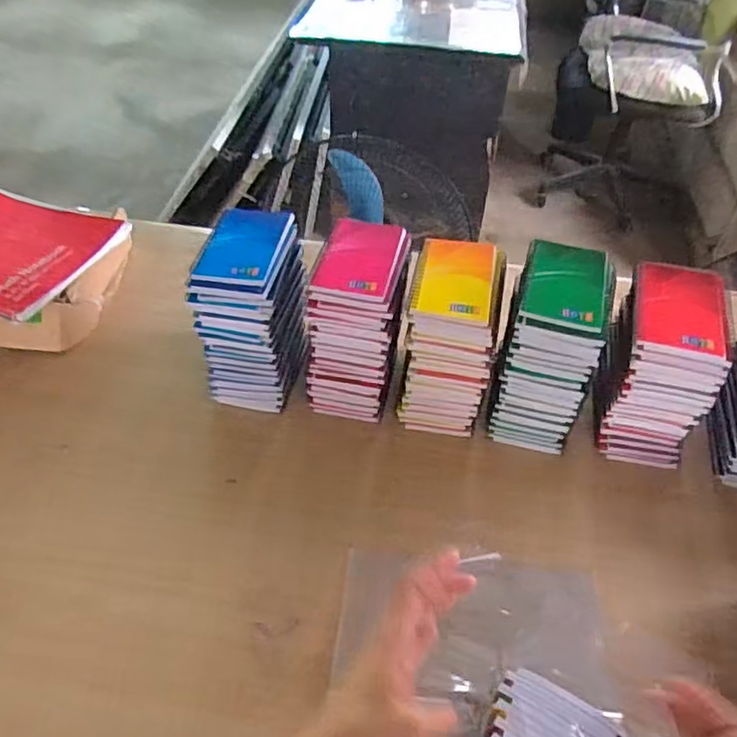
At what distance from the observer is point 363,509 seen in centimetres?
71.9

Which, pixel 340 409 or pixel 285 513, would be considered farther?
pixel 340 409

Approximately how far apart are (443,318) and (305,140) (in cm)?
212.8

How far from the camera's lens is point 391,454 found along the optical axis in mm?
761

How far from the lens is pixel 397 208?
232.0cm

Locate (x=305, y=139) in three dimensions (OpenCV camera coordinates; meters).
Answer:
(-0.259, -0.938, 2.547)

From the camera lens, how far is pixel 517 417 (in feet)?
2.436

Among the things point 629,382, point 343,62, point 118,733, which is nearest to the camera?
point 118,733

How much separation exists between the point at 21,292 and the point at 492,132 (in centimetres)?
184.2

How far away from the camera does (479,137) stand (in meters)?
2.222

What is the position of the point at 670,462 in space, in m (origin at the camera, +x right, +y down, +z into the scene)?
(0.359, 0.112, 0.741)

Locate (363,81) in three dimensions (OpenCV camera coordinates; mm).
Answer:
(-17, -1004, 2179)

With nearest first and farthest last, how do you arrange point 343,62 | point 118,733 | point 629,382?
point 118,733 < point 629,382 < point 343,62

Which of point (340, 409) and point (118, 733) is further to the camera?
point (340, 409)

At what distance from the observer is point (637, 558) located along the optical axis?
65.0 cm

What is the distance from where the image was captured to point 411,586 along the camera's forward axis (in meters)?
0.409

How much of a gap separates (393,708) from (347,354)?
16.75 inches

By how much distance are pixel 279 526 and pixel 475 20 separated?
225.7cm

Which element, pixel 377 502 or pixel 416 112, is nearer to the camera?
pixel 377 502

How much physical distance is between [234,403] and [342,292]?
0.727 feet

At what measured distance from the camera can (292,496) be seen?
2.382 feet

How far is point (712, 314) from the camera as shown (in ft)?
2.076

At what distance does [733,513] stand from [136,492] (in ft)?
2.194
